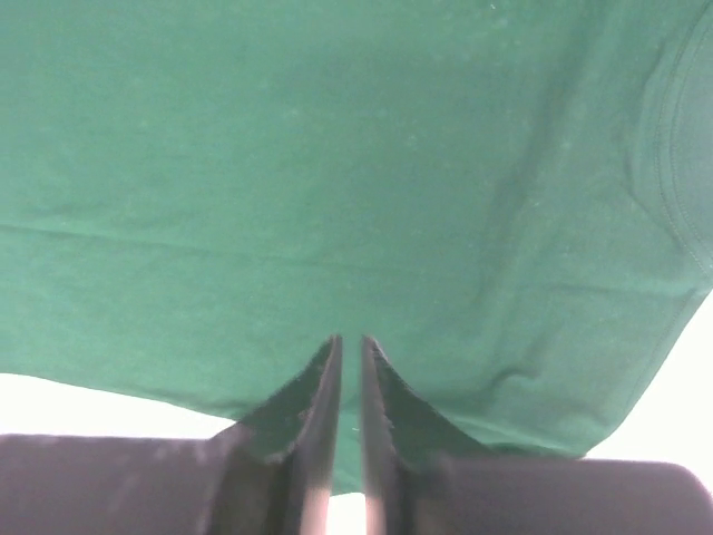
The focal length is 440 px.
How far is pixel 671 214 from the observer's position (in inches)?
9.76

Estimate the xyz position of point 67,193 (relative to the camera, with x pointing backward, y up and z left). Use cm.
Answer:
(-35.1, 6.5, 23.7)

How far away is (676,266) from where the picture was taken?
0.253 meters

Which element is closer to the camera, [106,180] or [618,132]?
[618,132]

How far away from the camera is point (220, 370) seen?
356 millimetres

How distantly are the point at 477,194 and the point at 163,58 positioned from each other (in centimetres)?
23.5

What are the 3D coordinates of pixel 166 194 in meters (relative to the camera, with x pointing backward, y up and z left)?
(-0.328, 0.060, 0.145)

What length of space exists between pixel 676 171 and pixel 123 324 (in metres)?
0.415

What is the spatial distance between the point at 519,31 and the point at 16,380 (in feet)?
1.698

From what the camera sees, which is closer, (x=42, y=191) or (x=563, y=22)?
(x=563, y=22)

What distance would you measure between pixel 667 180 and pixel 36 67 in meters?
0.440

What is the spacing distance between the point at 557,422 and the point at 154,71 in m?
0.372

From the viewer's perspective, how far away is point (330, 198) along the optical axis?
11.67 inches

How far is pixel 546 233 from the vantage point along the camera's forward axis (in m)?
0.266

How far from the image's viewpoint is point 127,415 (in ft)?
1.292

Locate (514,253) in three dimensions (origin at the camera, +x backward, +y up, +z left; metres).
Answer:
(-0.274, 0.013, -0.099)

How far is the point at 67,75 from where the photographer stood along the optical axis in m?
0.322

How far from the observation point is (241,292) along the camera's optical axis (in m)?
0.333

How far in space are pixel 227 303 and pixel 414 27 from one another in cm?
23.2

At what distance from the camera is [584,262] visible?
265 mm

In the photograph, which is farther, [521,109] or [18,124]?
[18,124]
